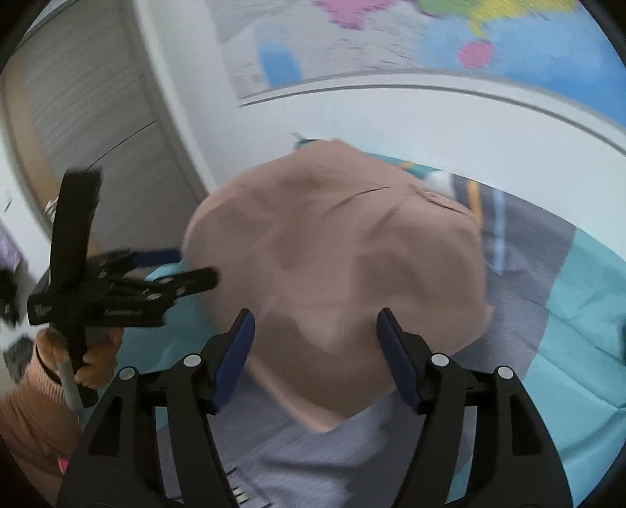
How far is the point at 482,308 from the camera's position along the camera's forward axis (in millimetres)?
118

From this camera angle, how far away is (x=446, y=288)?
129mm

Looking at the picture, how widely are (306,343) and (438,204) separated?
162 mm

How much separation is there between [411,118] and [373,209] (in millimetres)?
128

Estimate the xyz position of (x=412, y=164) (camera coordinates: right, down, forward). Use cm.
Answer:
(11.2, -10.0, 24.4)

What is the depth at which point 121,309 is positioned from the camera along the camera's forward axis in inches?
4.17

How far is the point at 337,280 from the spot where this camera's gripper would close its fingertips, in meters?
0.03

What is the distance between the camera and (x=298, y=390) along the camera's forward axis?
0.12 meters

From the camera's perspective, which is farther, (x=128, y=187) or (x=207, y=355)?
(x=128, y=187)

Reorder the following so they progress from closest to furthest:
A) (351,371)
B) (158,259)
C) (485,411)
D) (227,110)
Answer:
(485,411) < (351,371) < (158,259) < (227,110)

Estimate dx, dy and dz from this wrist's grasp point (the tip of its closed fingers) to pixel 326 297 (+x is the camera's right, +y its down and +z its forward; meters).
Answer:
(0.007, -0.009, 0.019)

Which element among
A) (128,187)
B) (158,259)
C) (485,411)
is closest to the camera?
(485,411)

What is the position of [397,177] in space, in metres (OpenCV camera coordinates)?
(0.084, -0.075, 0.224)

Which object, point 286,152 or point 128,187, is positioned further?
point 128,187

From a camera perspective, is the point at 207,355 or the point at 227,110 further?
the point at 227,110

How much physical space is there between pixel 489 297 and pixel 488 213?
0.279 ft

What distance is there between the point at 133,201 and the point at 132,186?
0.252ft

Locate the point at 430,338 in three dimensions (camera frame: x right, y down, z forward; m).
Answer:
(0.065, 0.047, 0.117)

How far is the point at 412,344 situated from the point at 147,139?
1289 mm

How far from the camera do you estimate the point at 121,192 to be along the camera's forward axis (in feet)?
2.89

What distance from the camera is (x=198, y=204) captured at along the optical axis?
1.18 meters

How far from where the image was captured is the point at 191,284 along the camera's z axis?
6.15 inches

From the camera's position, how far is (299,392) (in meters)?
0.12

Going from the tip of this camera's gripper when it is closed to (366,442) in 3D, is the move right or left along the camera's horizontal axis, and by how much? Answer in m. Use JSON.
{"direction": "right", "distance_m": 0.031}

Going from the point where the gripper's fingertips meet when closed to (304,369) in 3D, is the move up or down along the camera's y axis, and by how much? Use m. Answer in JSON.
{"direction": "down", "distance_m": 0.029}

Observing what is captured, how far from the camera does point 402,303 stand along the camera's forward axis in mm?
134

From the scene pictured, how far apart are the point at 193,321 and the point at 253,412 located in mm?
116
